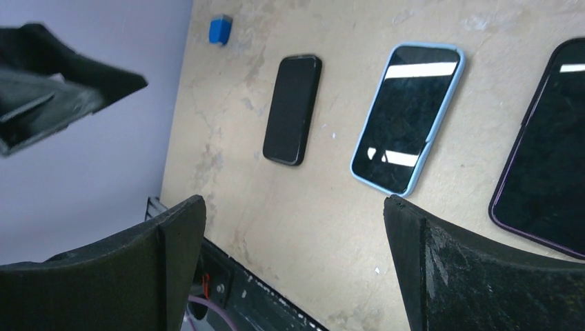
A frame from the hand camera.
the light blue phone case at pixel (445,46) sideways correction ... Right by 140 mm
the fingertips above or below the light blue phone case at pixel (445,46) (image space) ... Below
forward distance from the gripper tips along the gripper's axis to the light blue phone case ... 183 mm
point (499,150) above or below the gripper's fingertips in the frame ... Above
